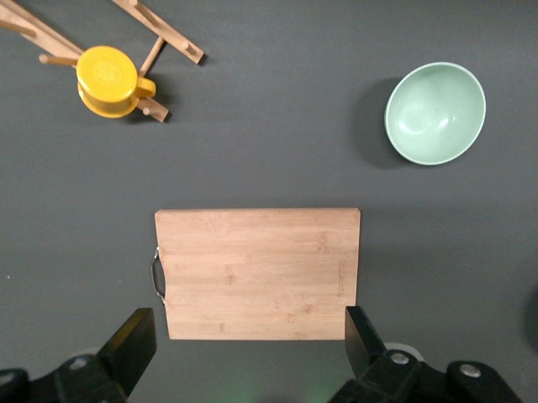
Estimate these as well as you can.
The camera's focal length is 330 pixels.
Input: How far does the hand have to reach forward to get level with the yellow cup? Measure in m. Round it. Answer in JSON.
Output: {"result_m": 0.24}
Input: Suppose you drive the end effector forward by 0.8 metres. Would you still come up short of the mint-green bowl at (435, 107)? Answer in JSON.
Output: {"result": false}
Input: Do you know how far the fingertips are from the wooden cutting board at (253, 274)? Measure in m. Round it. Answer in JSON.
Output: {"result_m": 0.39}
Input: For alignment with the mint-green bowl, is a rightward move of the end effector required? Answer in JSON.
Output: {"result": true}
